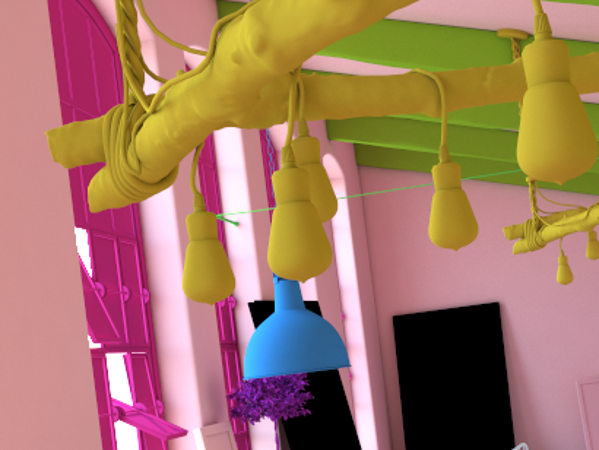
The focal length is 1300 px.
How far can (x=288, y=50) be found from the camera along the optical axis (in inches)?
75.4

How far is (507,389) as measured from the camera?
13319 mm

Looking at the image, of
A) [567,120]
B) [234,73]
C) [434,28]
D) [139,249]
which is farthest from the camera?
[434,28]

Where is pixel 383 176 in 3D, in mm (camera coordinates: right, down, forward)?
(906, -520, 14008)

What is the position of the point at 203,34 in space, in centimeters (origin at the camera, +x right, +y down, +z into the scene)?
(-57, -114, 808)

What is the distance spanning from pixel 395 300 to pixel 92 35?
7629 millimetres

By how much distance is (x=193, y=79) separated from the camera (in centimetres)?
221

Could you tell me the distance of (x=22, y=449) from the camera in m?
4.55

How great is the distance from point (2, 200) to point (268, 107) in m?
2.34

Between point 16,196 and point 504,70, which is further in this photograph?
point 16,196

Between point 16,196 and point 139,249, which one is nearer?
point 16,196

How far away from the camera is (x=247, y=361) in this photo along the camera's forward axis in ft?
20.2

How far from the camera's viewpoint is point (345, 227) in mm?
12976

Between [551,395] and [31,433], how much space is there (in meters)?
9.56

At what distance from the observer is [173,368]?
6841 millimetres

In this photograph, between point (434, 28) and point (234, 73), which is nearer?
point (234, 73)

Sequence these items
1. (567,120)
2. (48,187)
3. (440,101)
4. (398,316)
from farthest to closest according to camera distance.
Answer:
(398,316) → (48,187) → (440,101) → (567,120)

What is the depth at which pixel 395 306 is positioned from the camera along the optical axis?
546 inches

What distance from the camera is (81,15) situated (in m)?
6.59

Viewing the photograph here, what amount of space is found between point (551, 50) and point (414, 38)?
22.1 ft

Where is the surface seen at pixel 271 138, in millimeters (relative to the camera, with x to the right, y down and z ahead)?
(-221, -690, 10616)

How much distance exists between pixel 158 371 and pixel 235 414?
53 centimetres

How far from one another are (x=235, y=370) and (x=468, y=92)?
6.00 m
